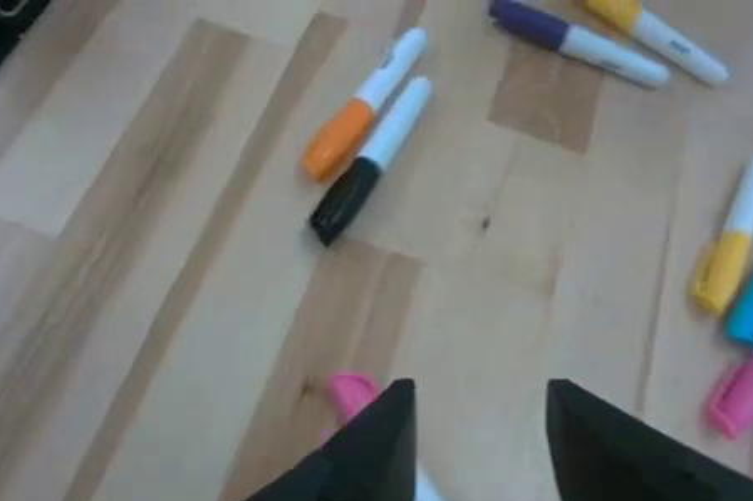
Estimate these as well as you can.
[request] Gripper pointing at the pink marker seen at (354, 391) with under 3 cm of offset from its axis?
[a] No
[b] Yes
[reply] [a]
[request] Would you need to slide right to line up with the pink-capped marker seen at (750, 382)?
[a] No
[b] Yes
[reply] [b]
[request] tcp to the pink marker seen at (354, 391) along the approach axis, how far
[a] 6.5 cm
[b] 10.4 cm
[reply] [a]
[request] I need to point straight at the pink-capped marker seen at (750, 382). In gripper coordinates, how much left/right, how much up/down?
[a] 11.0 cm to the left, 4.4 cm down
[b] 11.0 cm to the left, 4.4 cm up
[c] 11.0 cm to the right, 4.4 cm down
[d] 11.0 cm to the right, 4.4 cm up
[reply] [c]
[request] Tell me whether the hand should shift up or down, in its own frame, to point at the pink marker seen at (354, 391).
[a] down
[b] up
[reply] [a]
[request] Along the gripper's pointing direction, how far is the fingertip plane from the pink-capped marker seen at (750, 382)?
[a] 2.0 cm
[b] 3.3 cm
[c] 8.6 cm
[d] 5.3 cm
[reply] [c]
